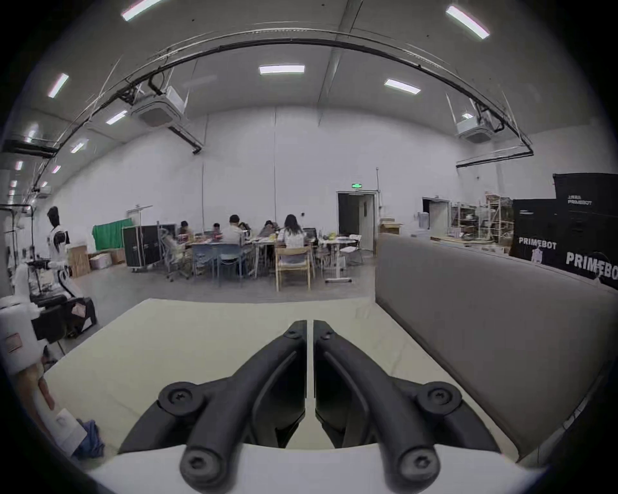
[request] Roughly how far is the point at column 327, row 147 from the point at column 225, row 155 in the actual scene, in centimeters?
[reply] My estimate is 351.7 cm.
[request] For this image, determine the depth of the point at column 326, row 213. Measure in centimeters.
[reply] Close to 600.1 cm.
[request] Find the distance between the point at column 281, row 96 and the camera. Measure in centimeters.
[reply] 473.5 cm, roughly.
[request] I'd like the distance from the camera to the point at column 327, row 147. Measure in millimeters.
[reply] Roughly 5701 mm from the viewpoint.
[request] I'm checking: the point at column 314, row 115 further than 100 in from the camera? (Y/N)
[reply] Y
